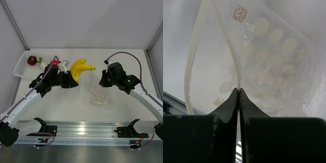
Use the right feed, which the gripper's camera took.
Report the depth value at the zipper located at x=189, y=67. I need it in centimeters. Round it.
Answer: 37 cm
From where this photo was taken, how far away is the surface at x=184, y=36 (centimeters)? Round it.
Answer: 36 cm
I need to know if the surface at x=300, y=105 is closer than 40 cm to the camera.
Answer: yep
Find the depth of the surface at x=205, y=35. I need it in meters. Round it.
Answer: 0.35 m
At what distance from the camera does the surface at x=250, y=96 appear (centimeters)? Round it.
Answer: 31 cm
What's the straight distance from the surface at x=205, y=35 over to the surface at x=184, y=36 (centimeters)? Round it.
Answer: 7 cm
